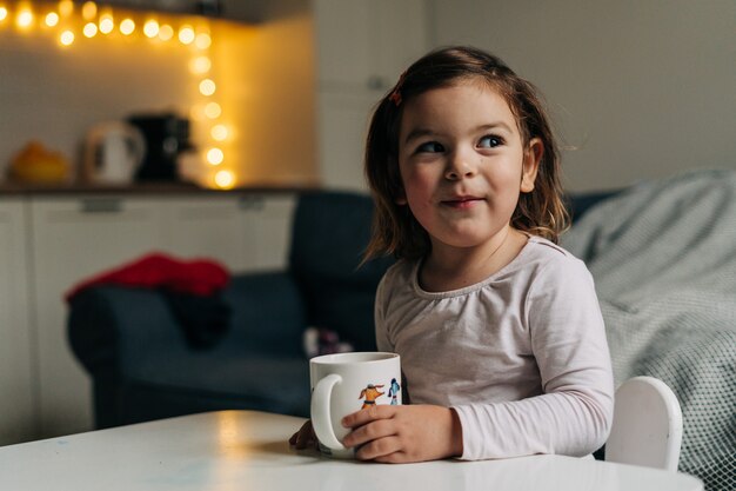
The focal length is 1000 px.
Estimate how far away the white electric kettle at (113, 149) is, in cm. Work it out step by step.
Edges: (81, 152), (145, 152)
Real size: about 27.5 cm
Size in pixels = 145 - 81 = 64 px
Distance = focal length * real size / size in pixels = 1000 * 27.5 / 64 = 429.7 cm
